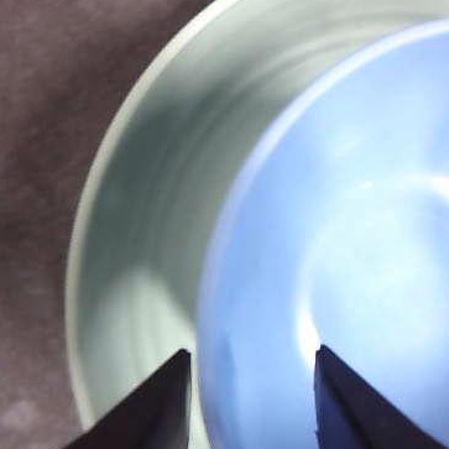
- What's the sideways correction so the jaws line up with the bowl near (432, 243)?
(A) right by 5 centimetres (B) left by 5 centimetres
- (A)
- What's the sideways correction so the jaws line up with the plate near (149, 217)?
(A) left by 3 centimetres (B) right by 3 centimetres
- (A)
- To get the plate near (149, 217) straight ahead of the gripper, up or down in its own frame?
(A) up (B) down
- (A)
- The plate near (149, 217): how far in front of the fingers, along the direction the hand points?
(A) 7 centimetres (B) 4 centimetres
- (B)
